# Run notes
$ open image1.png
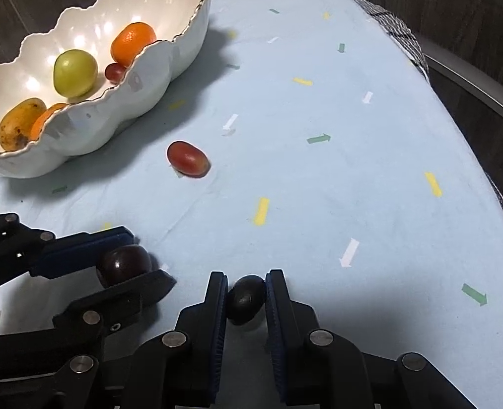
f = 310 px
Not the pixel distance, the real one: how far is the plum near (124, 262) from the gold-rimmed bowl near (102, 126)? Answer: Around 90 mm, point to point.
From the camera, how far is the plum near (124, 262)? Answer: 134 mm from the camera.
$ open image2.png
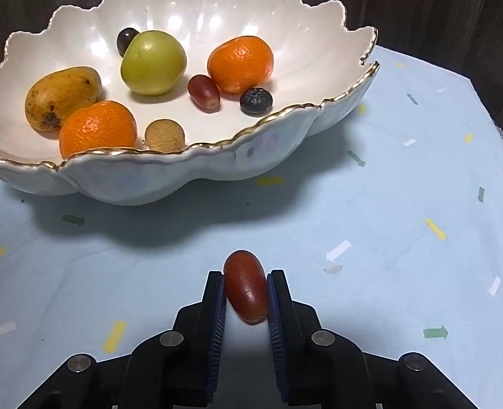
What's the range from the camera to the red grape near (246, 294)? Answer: About 112 mm.
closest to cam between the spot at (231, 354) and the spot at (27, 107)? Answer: I'd say the spot at (231, 354).
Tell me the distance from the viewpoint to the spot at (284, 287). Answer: It's about 105 mm away.
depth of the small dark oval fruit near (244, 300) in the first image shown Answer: Depth: 119 mm.
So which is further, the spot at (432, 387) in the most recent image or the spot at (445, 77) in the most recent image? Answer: The spot at (445, 77) in the most recent image, I'd say.
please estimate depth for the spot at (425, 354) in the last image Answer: It's 106 mm away.
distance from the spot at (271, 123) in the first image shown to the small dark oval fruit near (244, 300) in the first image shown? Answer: Approximately 117 mm.
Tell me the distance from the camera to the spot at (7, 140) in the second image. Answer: Close to 143 mm.
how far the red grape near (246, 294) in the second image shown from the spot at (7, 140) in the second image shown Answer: Straight line: 169 mm.
